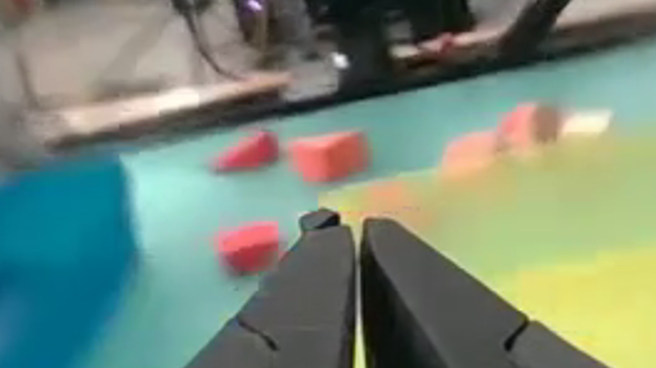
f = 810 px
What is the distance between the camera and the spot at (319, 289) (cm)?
8.2 cm
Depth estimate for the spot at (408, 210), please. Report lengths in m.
0.436 m
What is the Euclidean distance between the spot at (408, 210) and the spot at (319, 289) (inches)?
14.1 in
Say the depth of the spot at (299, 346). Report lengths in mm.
70 mm
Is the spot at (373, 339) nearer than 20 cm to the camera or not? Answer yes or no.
Yes
